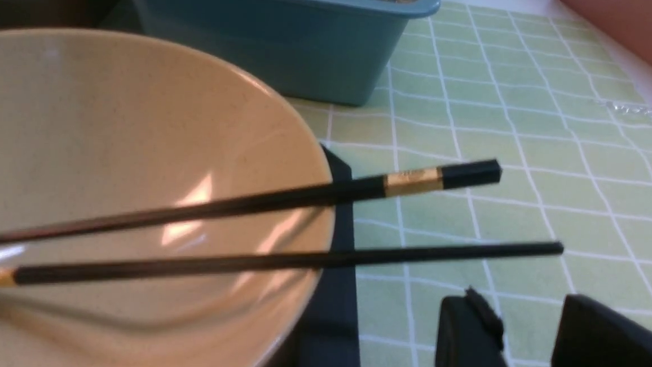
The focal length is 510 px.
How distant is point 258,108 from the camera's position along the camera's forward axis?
25.4 cm

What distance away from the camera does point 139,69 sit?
261 millimetres

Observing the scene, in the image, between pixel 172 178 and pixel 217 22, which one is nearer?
pixel 172 178

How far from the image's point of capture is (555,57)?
51.2cm

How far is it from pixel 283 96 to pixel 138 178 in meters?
0.16

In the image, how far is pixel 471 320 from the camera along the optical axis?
0.310 ft

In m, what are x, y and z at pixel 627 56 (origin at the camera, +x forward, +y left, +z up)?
(0.532, -0.311, 0.131)

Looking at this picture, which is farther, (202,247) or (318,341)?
(202,247)

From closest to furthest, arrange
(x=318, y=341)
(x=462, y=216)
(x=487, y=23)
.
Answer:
(x=318, y=341)
(x=462, y=216)
(x=487, y=23)

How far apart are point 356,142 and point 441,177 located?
201 millimetres

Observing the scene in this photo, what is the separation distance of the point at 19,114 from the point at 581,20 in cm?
57.8

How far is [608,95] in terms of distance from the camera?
46.2 centimetres

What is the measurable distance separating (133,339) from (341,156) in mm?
181

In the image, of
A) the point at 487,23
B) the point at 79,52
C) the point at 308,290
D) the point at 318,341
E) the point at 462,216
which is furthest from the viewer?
the point at 487,23

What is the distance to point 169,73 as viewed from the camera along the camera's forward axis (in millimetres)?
262

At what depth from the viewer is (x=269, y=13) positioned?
339 mm

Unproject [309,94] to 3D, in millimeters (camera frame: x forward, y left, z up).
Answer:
(399, 12, 69)

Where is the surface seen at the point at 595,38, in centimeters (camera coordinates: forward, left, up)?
(55.8, -29.1, 15.6)

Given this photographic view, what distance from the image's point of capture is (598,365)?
0.09 m

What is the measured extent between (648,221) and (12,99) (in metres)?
0.38

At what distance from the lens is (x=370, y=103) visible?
41.1 cm

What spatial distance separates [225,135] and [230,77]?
0.097 ft

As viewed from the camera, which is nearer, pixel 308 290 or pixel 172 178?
pixel 308 290
